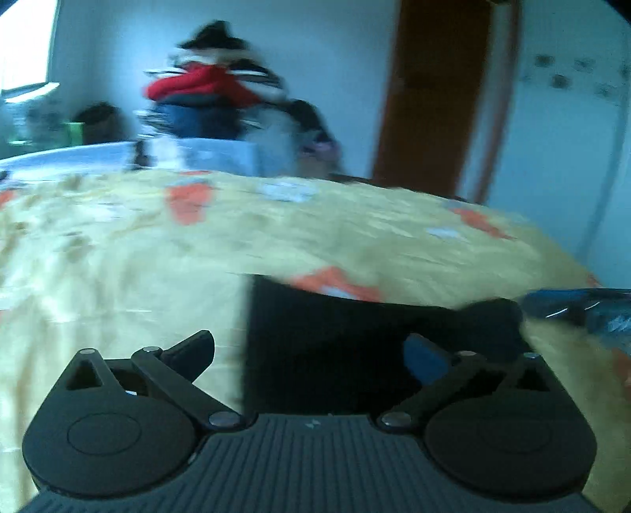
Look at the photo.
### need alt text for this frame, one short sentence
Gripper facing a dark cloth on a patterned yellow cover, with a heap of fabric behind.

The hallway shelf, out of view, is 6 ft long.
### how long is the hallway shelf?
The hallway shelf is 6 ft long.

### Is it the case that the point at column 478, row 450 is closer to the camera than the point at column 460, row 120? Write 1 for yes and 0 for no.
1

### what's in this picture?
A blurry bedroom-like scene with a black gripper in front, a dark cloth on a pale yellow cover with orange patches, a pile of clothes at the back and a brown door.

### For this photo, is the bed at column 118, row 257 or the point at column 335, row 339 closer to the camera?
That's the point at column 335, row 339.

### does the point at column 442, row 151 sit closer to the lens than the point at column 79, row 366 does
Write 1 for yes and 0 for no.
0

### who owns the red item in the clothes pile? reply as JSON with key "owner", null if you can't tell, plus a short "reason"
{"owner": null, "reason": "ownership can't be determined from the photo"}

